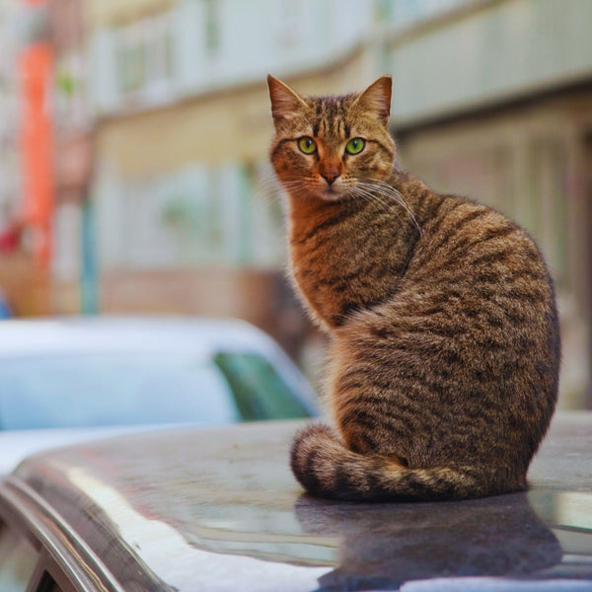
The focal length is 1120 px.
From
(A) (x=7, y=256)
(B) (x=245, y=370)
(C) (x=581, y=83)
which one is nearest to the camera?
(B) (x=245, y=370)

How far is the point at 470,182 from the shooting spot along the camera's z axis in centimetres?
1309

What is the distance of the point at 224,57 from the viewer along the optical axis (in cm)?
1884

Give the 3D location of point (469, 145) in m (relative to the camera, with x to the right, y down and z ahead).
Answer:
(2.02, -1.76, 13.10)

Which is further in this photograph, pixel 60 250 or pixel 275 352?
pixel 60 250

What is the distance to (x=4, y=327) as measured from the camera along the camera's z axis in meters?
5.89

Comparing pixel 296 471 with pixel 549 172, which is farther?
pixel 549 172

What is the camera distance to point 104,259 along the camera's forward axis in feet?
72.9

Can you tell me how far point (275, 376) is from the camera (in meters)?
5.69

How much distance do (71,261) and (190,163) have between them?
243 inches

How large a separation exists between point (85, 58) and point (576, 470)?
71.6ft

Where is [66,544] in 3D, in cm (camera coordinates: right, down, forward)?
(-42, 45, 206)

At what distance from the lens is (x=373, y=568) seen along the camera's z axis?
1.42m

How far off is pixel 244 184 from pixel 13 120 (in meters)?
10.7

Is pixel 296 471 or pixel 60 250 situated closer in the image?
pixel 296 471

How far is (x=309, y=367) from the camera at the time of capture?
1595cm

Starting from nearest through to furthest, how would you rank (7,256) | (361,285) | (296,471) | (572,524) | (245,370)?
(572,524)
(296,471)
(361,285)
(245,370)
(7,256)

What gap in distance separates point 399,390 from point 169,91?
18180mm

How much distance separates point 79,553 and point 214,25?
18.1 metres

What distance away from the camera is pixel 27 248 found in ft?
88.3

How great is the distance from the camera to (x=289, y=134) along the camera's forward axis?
322cm

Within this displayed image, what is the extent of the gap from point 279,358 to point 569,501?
14.0ft

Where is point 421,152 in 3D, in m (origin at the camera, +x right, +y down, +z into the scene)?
(1.56, -1.78, 13.93)
